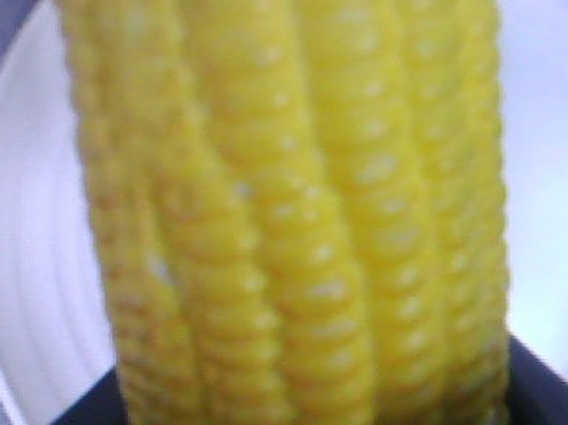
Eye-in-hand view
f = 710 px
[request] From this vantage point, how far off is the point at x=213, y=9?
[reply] Roughly 6.3 centimeters
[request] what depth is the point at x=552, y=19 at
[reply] Roughly 18.3 centimeters
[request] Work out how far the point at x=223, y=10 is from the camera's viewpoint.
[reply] Roughly 6.3 centimeters
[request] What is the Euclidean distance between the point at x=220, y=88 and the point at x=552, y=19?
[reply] Roughly 14.6 centimeters
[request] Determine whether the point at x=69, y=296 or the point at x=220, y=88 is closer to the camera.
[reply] The point at x=220, y=88
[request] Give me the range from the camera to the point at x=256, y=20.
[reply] Roughly 6.3 centimeters
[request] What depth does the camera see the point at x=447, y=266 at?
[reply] Roughly 7.5 centimeters
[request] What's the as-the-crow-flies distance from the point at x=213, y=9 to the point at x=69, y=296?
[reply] Roughly 15.0 centimeters
